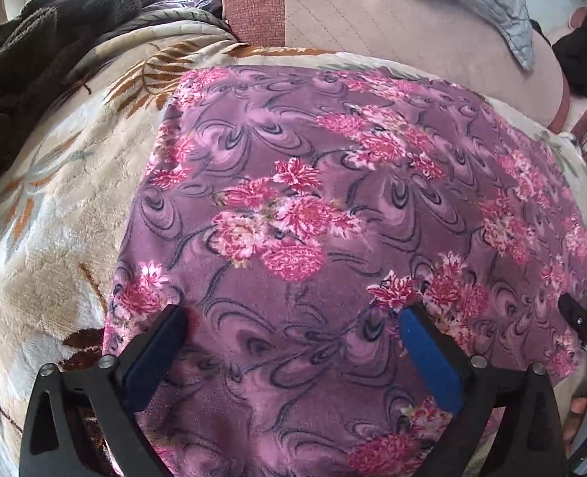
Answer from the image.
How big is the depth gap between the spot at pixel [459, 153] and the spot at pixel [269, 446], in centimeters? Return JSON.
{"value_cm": 6.9}
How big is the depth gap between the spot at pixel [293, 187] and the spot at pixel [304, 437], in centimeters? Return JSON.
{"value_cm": 4.3}
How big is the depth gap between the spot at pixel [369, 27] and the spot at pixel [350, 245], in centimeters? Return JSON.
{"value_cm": 15.4}
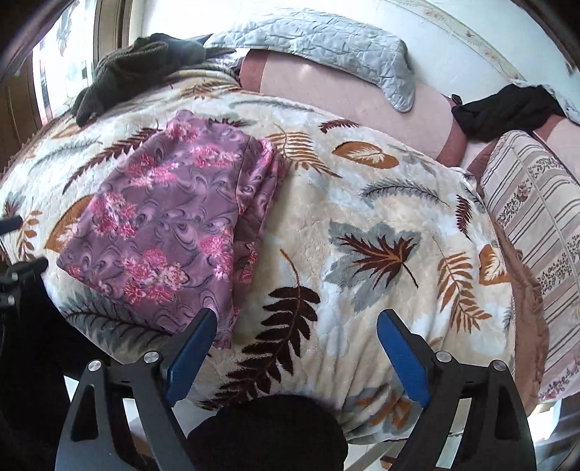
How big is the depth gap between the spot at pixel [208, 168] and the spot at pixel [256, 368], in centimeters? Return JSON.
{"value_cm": 7.1}
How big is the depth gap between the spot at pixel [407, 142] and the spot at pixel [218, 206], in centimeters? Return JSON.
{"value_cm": 39.5}
